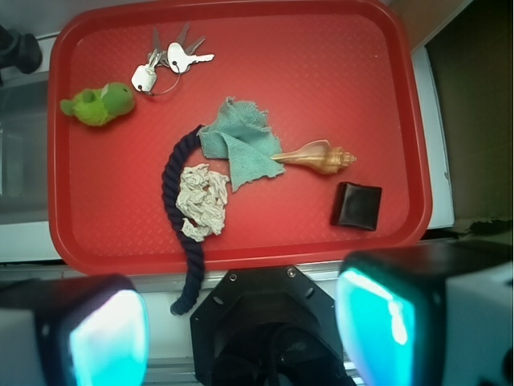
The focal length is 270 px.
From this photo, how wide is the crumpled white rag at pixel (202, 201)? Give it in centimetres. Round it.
About 5 cm across.
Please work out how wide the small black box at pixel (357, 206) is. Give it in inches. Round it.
Probably around 2 in.
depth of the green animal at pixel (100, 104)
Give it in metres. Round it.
Around 0.25 m.
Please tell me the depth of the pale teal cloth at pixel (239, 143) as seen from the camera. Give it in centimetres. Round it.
It's about 26 cm away.
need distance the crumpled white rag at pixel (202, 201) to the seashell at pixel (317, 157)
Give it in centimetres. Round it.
The distance is about 12 cm.
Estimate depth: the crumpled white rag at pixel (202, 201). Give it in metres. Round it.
I'd say 0.27 m.
